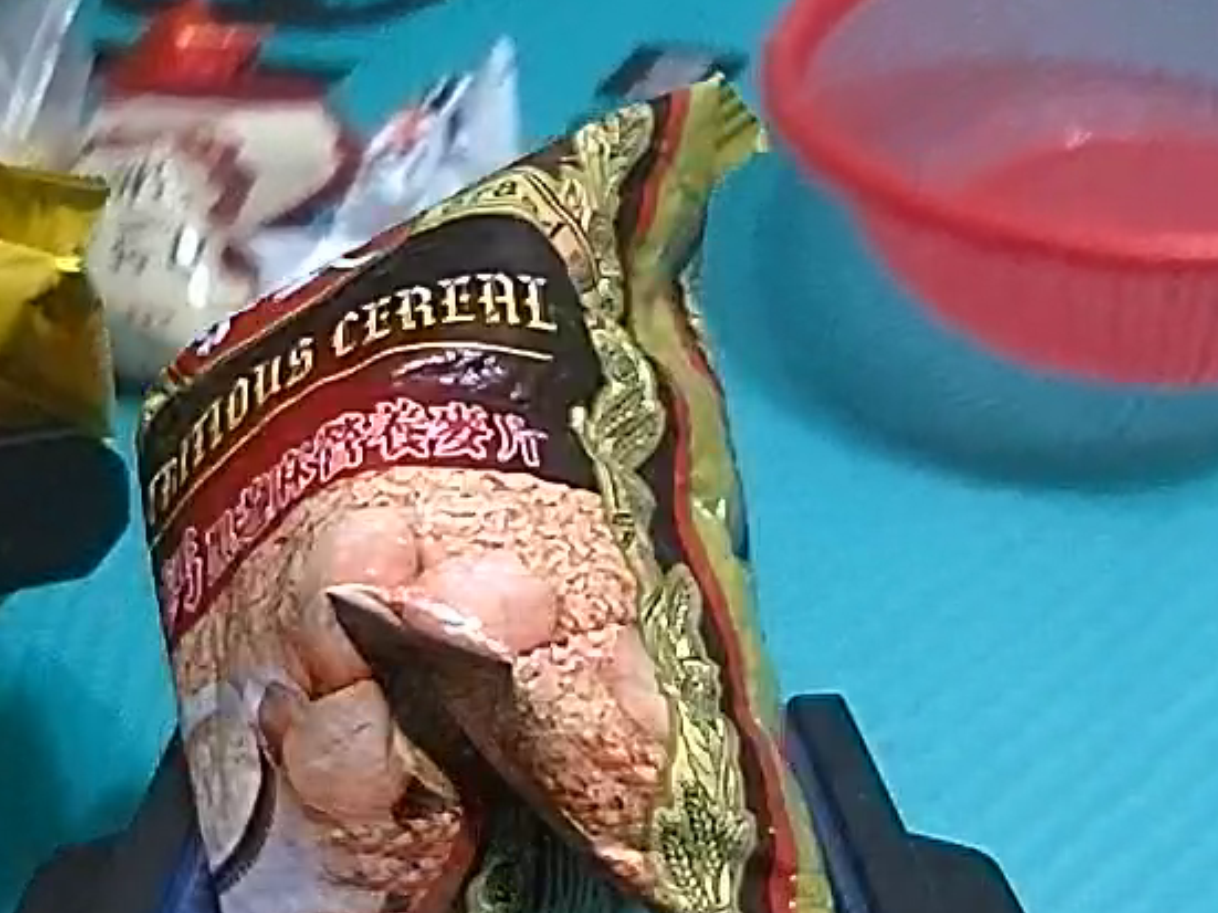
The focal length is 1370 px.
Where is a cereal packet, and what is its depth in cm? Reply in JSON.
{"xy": [480, 712], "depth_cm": 8.7}
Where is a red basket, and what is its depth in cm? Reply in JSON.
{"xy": [1168, 144], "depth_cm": 34.4}
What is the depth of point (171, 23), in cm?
43.1
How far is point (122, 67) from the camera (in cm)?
43.9
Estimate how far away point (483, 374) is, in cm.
10.1
